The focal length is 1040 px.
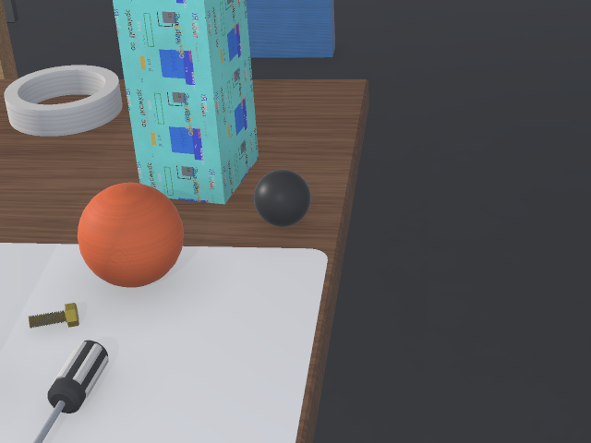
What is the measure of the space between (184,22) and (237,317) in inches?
7.99

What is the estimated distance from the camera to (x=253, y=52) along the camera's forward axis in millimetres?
2706

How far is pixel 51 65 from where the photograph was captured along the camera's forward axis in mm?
2753

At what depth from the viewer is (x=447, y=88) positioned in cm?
248.6

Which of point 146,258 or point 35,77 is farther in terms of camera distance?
point 35,77

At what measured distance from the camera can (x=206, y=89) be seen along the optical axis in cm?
71.3

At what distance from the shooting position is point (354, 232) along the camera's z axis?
76.29 inches

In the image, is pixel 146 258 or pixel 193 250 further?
pixel 193 250

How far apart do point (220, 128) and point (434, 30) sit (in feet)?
7.155

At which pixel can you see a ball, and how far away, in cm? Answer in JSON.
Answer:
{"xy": [282, 197], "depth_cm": 70.1}

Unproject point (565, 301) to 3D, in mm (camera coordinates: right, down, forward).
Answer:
(445, 132, 1712)

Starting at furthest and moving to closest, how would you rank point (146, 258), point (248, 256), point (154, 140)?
point (154, 140), point (248, 256), point (146, 258)

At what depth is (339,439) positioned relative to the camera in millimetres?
1457

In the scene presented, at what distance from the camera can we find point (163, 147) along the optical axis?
2.452ft

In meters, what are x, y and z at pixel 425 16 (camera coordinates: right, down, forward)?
(0.365, -0.579, 2.926)

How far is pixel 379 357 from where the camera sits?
1611mm

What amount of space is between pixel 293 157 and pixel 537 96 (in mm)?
1713

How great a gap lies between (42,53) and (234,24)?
221.8cm
